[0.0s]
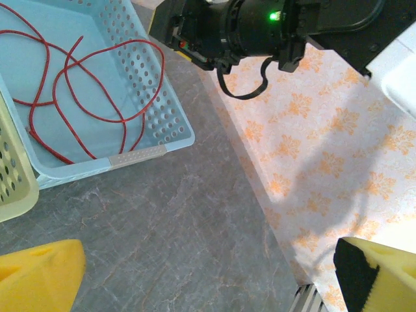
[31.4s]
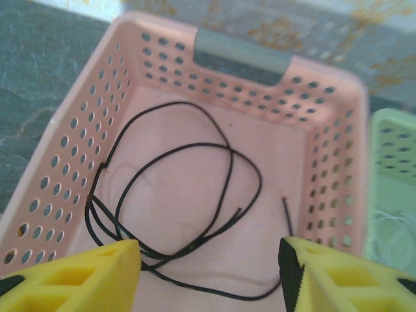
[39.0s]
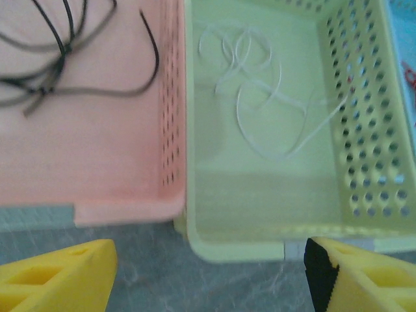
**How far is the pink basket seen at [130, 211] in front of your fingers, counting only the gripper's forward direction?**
1.8 in

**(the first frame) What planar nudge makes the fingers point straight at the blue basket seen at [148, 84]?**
left by 3.6 in, then up by 0.0 in

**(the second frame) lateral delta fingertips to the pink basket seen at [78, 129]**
left by 3.7 in

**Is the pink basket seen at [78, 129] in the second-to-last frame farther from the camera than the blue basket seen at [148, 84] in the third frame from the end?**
no

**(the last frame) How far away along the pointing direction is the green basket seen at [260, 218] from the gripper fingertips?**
5.2 in

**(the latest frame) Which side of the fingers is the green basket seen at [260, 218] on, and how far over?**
right by 2.0 in

